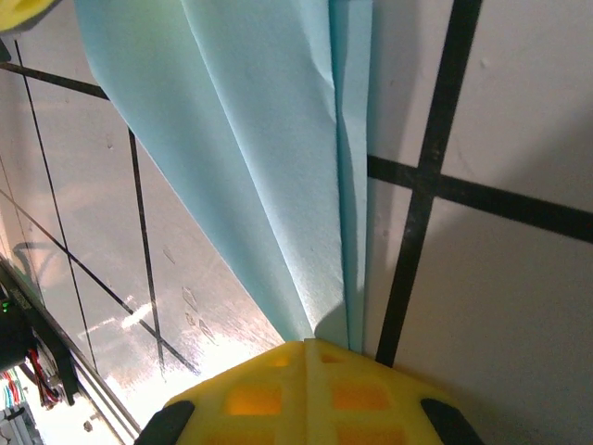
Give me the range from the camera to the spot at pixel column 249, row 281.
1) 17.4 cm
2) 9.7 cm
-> 2) 9.7 cm
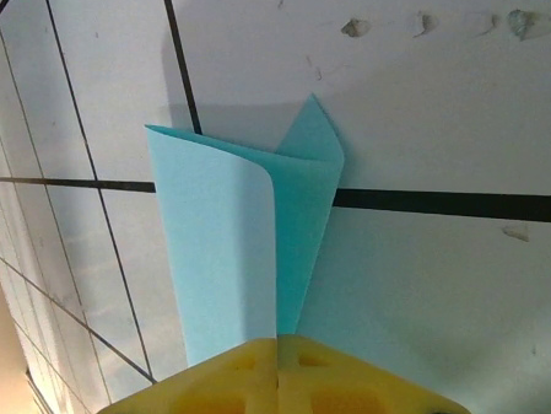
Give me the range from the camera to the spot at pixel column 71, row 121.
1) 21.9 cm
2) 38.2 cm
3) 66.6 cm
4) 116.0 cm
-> 1) 21.9 cm
